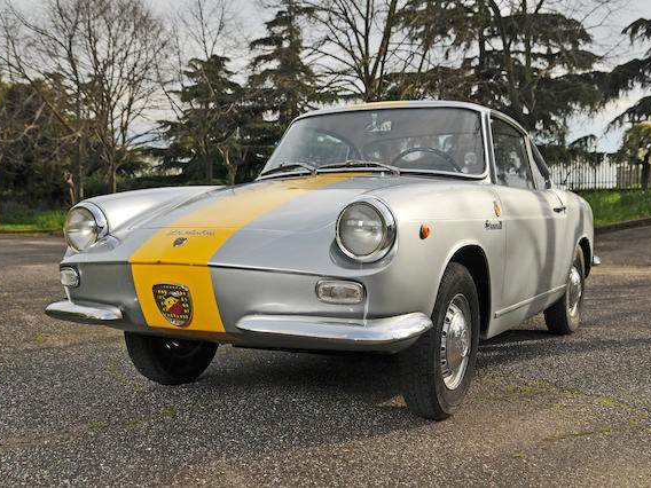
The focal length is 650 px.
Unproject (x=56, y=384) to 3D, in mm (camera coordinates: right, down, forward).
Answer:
(-1602, 837, 3920)

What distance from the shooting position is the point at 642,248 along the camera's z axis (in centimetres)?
1179

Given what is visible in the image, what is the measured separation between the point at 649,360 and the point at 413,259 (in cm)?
242

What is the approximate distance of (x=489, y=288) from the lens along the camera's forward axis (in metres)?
3.45

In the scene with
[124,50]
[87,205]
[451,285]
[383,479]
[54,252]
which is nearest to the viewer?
[383,479]

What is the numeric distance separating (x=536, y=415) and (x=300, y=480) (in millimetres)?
1348

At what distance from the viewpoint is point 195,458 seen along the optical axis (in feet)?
8.92

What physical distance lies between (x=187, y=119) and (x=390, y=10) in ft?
24.5

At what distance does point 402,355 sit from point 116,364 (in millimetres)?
2303

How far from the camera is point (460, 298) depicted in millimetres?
3195

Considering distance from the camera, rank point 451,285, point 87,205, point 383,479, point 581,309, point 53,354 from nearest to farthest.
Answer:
point 383,479 → point 451,285 → point 87,205 → point 53,354 → point 581,309

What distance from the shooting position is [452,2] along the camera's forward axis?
15727 millimetres

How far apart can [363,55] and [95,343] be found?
1245 cm

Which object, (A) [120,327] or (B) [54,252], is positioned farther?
(B) [54,252]

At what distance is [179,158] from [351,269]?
37.9 m

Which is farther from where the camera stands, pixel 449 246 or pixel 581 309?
pixel 581 309

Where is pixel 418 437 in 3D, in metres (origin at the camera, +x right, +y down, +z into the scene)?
(0.42, 0.87, 2.93)

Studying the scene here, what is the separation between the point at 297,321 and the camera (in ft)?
8.85

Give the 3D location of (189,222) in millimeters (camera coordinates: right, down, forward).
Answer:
(-665, -104, 3212)

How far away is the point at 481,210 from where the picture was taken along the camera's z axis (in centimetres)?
340

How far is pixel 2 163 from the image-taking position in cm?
3474

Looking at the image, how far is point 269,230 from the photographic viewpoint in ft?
9.59

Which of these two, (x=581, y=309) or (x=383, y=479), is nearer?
(x=383, y=479)
